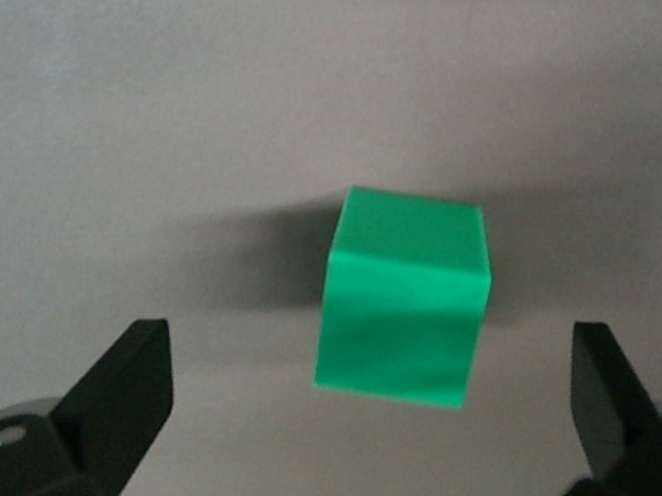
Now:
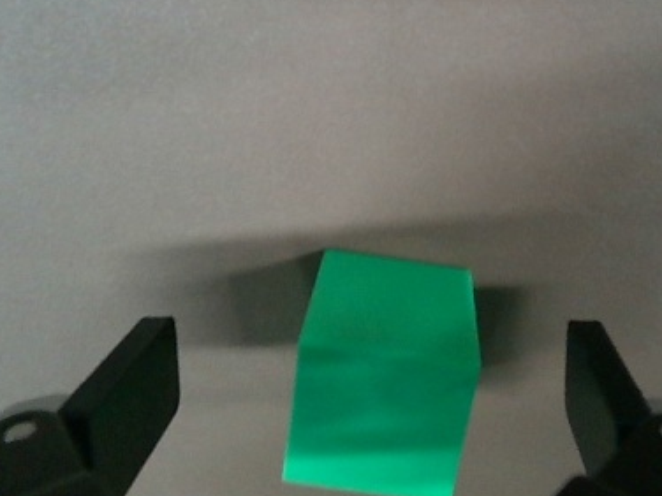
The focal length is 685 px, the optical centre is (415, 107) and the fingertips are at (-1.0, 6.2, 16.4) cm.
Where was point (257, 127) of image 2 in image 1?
[288, 105]
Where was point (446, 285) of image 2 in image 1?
[458, 219]
